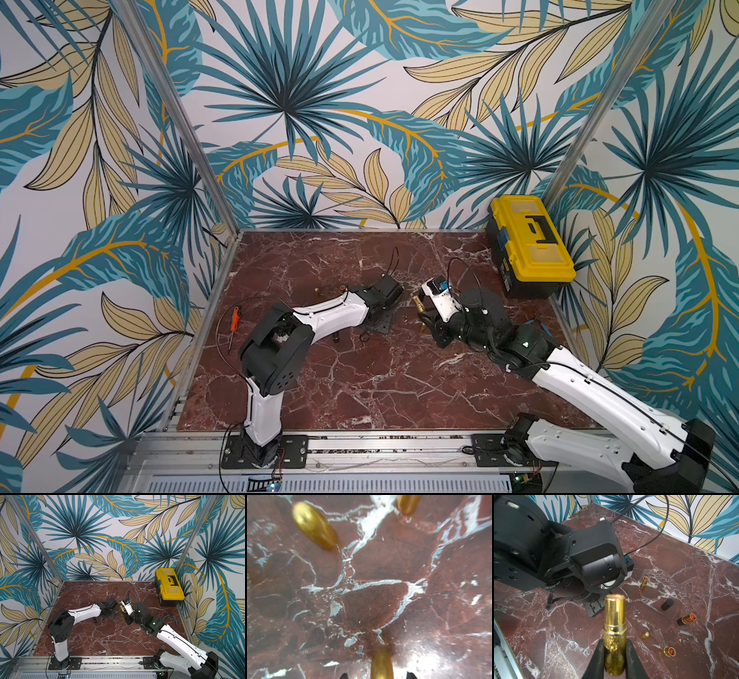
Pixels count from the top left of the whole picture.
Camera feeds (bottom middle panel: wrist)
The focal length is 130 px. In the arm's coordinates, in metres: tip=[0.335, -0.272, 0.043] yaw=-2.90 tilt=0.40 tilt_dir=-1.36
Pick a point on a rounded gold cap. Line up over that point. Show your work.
Rounded gold cap: pixel (382, 676)
Where the gripper would land: (377, 678)
Error right in the picture: about 0.003 m
Error up in the picture: about 0.003 m
Picture right, in the arm's axes = (cos(yaw), sin(yaw)) = (cos(-2.90), sin(-2.90)) = (-0.971, -0.239)
Picture up, in the arm's axes = (-sin(yaw), cos(yaw)) = (0.239, -0.971)
Move = error right * picture right + error up * picture up = 0.003 * (-0.971, -0.239) + 0.003 * (0.239, -0.971) = (-0.002, -0.004) m
Target = tip + move = (0.335, -0.272) + (-0.002, -0.004) = (0.333, -0.276) m
Length of the move = sqrt((-0.002)^2 + (-0.004)^2) = 0.004 m
Lined up before the move (within 0.02 m)? 0.004 < 0.02, so yes
